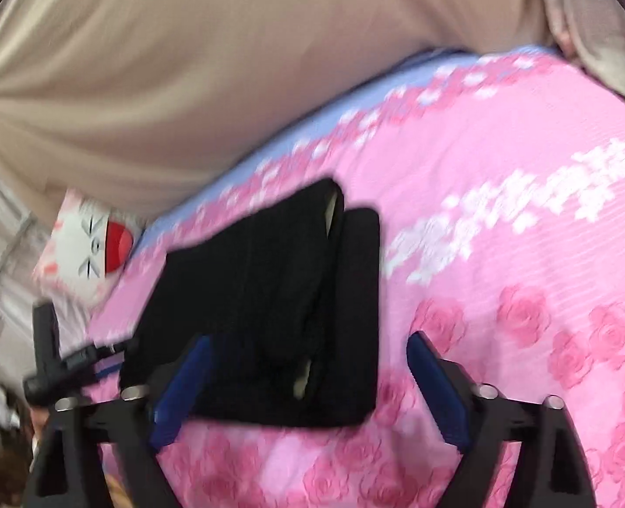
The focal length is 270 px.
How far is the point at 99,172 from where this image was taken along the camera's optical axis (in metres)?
0.610

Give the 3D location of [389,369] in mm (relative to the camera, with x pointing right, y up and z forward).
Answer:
(47, -70, 151)

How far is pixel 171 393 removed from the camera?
0.070 meters

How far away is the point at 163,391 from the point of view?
69mm

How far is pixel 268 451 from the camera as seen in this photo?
0.491ft

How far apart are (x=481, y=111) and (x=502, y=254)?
22.1 cm

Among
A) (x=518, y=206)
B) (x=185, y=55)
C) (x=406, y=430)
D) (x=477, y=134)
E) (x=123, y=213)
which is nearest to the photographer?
(x=406, y=430)

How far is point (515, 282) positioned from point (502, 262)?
18 millimetres

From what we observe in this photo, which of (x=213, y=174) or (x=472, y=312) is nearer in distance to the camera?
(x=472, y=312)

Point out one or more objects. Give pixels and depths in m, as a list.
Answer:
- white cartoon-face pillow [93, 250]: 0.719 m

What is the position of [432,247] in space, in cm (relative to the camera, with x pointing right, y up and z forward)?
(9.0, 0.5, 19.0)

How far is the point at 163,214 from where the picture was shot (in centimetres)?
82.4

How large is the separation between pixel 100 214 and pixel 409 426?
3.424ft

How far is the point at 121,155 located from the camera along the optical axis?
22.13 inches

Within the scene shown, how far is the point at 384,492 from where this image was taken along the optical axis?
0.326 ft

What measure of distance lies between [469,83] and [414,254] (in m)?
0.313

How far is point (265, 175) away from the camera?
470 millimetres

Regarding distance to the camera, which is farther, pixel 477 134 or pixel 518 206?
pixel 477 134
